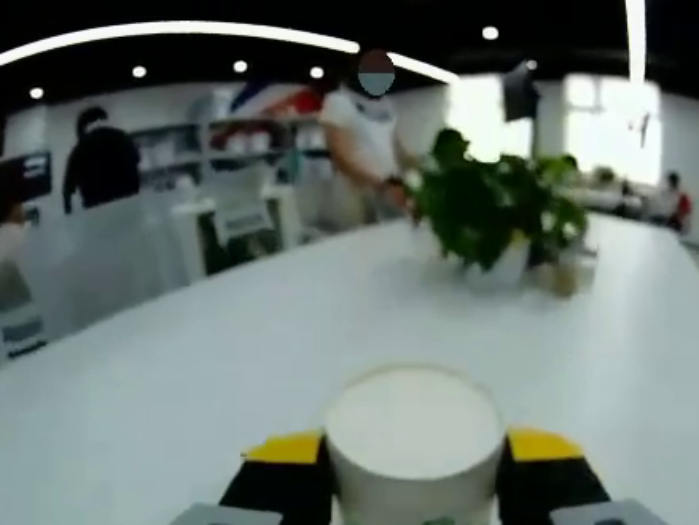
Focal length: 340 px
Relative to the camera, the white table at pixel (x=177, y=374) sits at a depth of 1.5 ft.
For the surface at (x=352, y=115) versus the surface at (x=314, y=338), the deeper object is the surface at (x=352, y=115).
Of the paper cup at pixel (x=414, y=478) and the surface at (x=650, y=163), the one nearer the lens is the paper cup at pixel (x=414, y=478).
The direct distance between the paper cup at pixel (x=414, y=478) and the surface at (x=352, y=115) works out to 4.9 ft.
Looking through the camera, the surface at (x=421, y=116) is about 18.7 ft away.
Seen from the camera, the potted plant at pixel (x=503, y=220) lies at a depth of 1.9 ft.
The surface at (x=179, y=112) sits 13.6 ft from the camera.
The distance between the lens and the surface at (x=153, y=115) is 12.8 ft.
